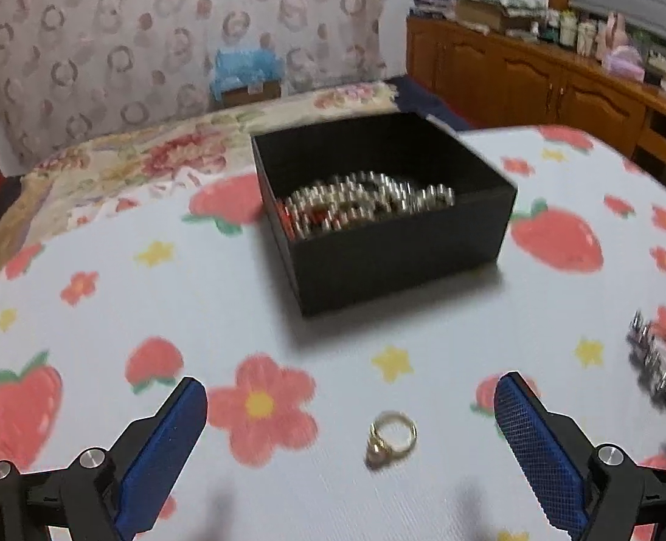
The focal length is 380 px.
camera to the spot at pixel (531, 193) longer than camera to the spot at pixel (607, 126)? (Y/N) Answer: N
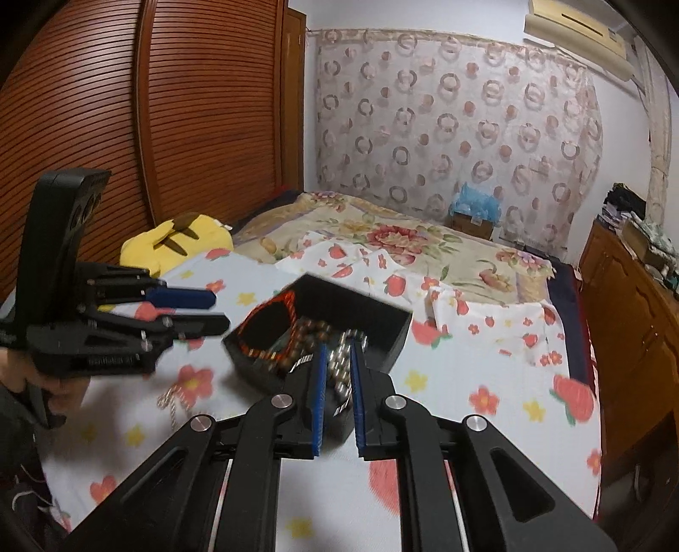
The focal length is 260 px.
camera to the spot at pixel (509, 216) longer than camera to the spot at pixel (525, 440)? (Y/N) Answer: Y
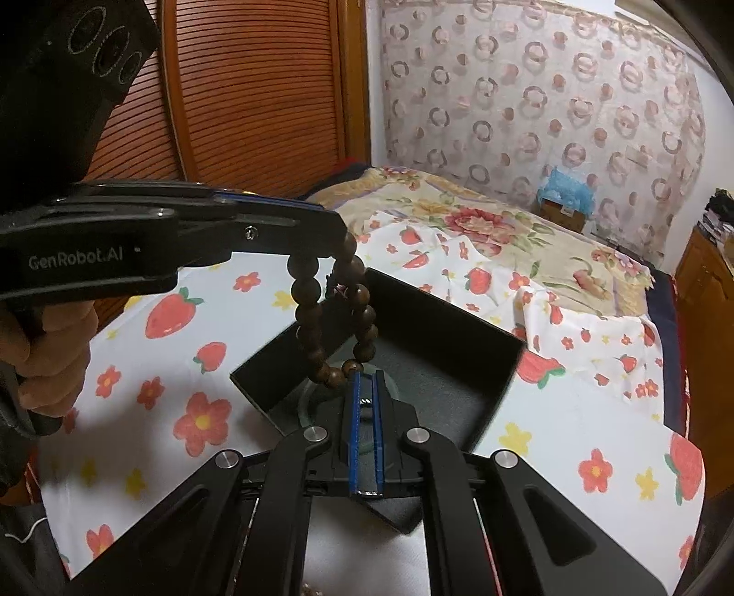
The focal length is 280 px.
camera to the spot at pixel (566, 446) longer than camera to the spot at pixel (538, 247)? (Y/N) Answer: N
